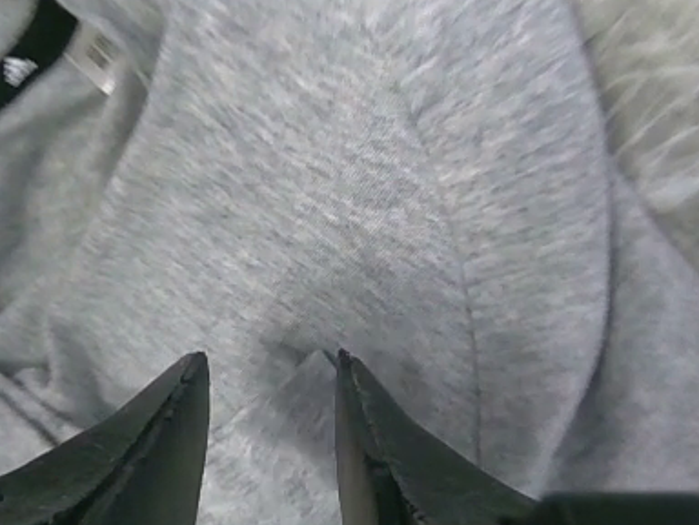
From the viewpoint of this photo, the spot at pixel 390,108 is 13 cm away.
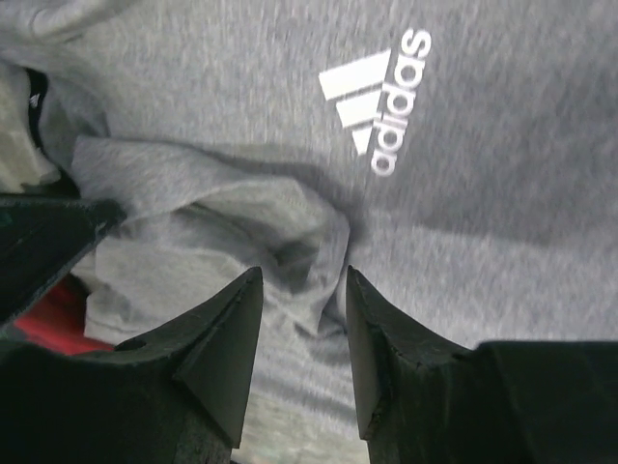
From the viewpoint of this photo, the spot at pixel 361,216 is 17 cm away.
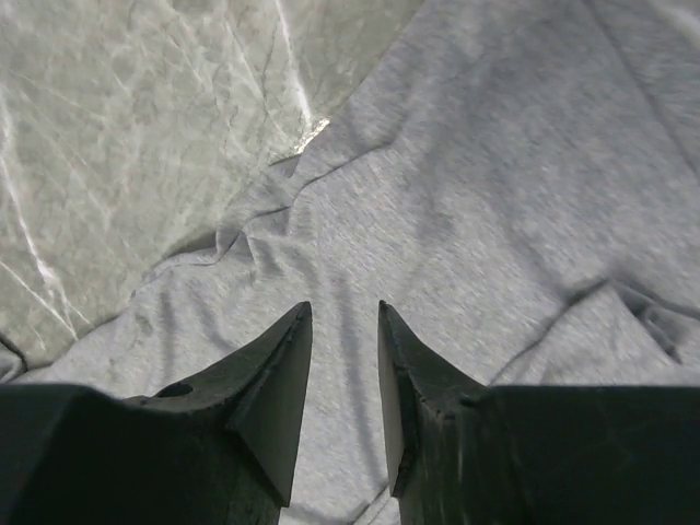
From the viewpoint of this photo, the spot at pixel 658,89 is 17 cm away.
